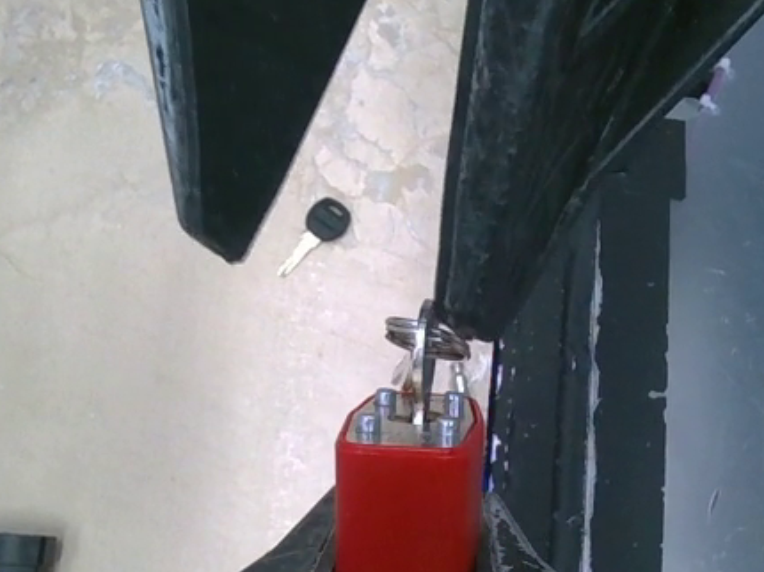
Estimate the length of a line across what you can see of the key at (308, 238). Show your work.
True size ≈ 6.0 cm
Edges: (279, 268), (342, 205)
Apparent size = √((342 − 279)² + (268 − 205)²) = 89 px
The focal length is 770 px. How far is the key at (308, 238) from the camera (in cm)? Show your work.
Distance = focal length × true size / apparent size = 770 × 6.0 / 89 = 51.9 cm
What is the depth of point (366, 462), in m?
0.094
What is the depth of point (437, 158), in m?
0.535
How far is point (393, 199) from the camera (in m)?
0.522
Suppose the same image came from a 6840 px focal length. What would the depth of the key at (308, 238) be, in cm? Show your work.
Distance = focal length × true size / apparent size = 6840 × 6.0 / 89 = 461.1 cm
